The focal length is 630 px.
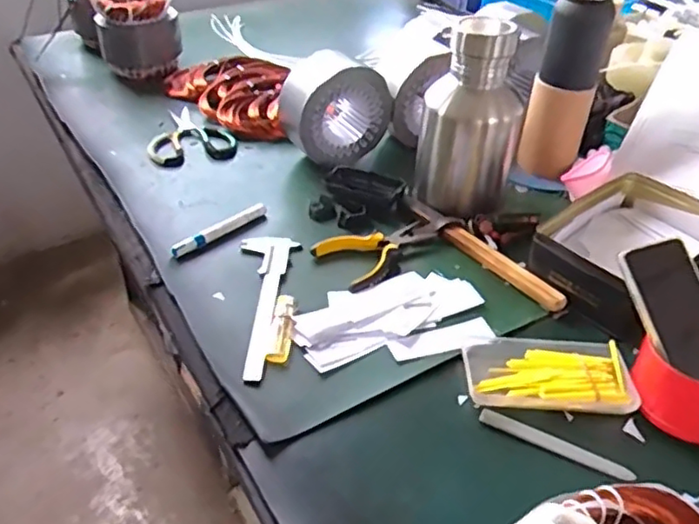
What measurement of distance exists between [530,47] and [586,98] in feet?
0.642

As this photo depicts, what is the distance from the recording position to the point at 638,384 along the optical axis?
1.973 ft

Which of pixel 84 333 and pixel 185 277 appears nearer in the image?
pixel 185 277

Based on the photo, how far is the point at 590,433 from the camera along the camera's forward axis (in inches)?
22.97

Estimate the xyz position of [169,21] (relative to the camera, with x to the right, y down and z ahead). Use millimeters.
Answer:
(-340, -453, 1161)

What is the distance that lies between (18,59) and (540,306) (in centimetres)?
122.6

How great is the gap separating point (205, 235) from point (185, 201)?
104mm

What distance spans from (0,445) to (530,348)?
1.311 metres

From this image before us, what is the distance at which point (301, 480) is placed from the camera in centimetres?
51.8

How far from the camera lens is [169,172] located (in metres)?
0.915

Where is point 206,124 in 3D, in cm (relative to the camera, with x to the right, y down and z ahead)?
(-23.8, -22.8, 103.1)

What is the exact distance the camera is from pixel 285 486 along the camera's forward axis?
518mm

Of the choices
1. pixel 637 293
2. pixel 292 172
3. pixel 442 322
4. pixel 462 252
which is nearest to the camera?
pixel 637 293

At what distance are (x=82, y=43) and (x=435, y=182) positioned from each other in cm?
85.9

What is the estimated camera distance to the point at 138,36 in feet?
3.708

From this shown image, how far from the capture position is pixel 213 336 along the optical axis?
632 millimetres

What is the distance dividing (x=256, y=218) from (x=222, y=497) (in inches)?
28.36

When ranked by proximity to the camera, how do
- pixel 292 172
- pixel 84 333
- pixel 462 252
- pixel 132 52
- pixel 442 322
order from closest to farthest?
pixel 442 322 < pixel 462 252 < pixel 292 172 < pixel 132 52 < pixel 84 333

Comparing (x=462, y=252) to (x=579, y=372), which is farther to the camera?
(x=462, y=252)

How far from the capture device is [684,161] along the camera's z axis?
811mm

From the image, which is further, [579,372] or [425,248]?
[425,248]

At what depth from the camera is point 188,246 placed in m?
0.746

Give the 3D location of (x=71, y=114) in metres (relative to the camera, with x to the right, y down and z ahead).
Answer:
(-0.477, -0.254, 1.054)
